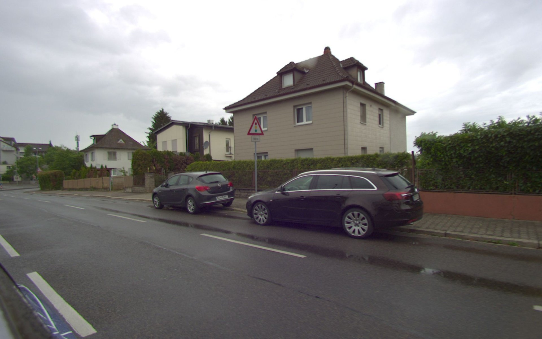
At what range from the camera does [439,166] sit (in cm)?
827

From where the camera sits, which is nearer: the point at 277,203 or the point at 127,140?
the point at 277,203

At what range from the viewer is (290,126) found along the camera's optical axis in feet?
62.2

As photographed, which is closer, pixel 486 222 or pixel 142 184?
pixel 486 222

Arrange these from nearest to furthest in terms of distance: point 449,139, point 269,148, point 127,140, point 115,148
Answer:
1. point 449,139
2. point 269,148
3. point 115,148
4. point 127,140

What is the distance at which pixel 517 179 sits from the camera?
280 inches

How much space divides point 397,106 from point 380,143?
4187mm

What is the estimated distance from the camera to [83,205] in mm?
14477

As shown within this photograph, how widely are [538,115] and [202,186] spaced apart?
9.83 metres

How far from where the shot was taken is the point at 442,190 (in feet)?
27.1

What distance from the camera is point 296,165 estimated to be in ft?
40.4

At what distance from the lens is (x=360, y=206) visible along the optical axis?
6.33 meters

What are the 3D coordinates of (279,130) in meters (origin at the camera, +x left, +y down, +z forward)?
(-0.87, -2.55, 19.57)

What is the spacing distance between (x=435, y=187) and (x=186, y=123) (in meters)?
30.2

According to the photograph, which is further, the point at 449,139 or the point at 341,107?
the point at 341,107

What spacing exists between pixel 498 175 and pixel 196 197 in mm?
8992

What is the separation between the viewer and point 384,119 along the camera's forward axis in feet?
70.3

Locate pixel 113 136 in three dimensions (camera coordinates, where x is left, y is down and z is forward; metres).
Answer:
(26.28, -5.35, 48.25)

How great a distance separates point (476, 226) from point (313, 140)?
11.8m

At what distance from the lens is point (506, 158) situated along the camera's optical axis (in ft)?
23.4

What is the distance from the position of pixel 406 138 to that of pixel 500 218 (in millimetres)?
21111

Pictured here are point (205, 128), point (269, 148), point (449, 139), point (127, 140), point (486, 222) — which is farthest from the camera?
point (127, 140)

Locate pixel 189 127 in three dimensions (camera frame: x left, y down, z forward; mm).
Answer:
(9440, -4880, 34542)
